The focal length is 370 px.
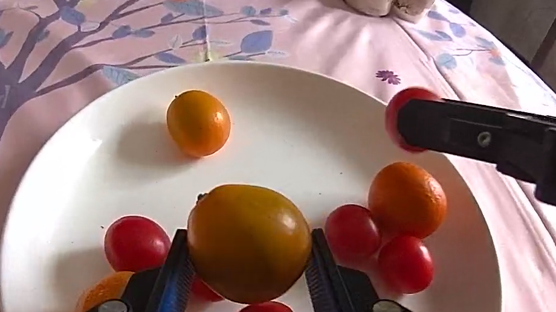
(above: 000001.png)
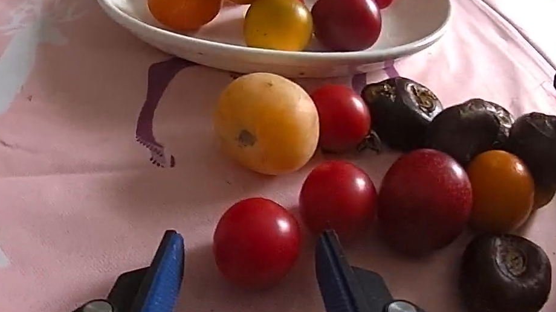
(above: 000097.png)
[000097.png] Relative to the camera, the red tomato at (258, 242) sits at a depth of 11 cm.
